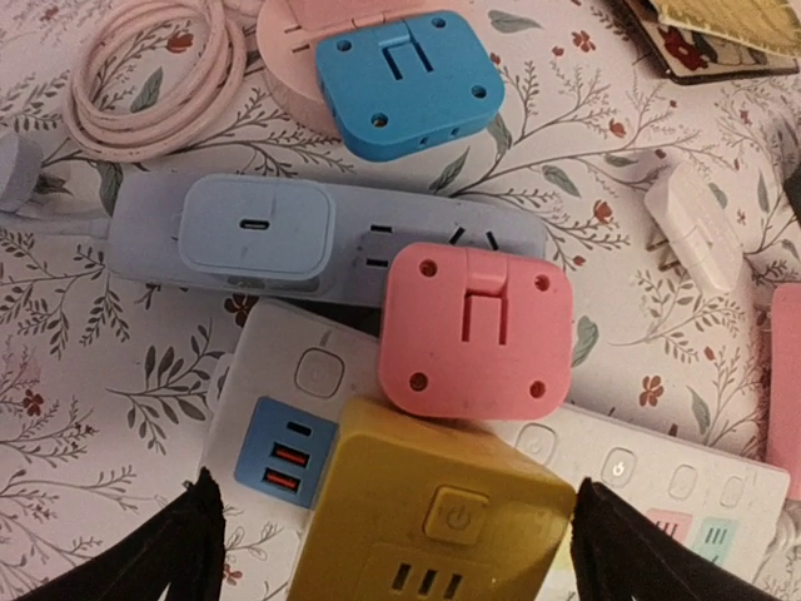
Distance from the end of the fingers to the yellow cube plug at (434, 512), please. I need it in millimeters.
14

